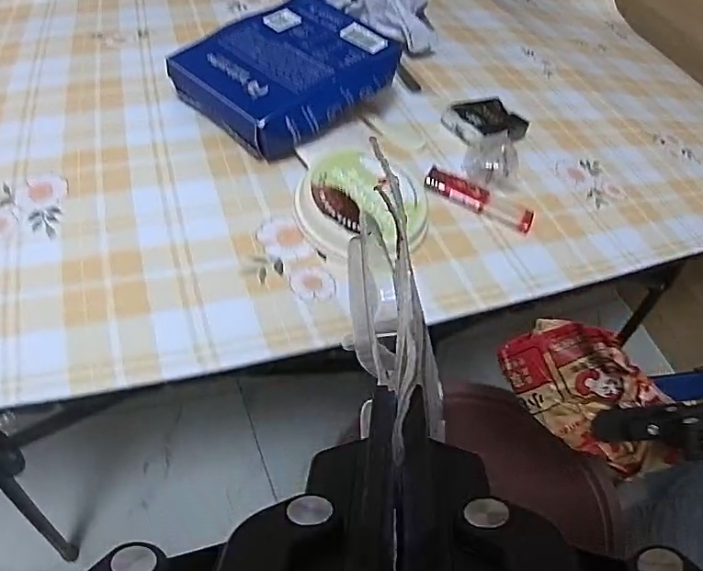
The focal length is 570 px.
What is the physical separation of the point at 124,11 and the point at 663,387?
60.6cm

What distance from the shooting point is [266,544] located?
0.07 metres

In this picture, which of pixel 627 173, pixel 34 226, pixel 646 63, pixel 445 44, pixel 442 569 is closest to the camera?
pixel 442 569

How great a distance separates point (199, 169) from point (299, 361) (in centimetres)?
16.1

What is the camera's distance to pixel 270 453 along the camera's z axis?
763 millimetres

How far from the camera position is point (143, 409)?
2.505ft

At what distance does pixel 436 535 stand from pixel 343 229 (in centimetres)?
26.6

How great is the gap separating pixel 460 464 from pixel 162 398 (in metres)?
0.76

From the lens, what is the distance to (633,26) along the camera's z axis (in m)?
0.91

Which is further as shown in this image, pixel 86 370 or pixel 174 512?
pixel 174 512

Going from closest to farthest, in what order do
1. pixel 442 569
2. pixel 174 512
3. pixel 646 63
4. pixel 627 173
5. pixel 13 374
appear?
1. pixel 442 569
2. pixel 13 374
3. pixel 627 173
4. pixel 174 512
5. pixel 646 63

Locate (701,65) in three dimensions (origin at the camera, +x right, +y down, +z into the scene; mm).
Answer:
(605, -379, 793)

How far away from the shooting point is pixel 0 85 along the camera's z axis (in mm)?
403

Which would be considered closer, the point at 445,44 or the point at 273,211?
the point at 273,211

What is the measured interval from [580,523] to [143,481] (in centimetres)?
54.5

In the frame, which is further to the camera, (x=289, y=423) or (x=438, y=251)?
(x=289, y=423)

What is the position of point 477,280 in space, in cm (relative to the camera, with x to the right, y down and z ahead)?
(8.0, -0.3, 35.4)

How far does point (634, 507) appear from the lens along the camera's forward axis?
20.40 inches

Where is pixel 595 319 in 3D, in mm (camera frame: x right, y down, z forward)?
(475, 71, 1033)

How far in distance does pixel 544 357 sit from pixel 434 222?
13.1 cm

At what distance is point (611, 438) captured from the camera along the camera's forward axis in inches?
10.71

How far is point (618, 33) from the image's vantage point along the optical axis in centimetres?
80.7

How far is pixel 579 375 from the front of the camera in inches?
11.32
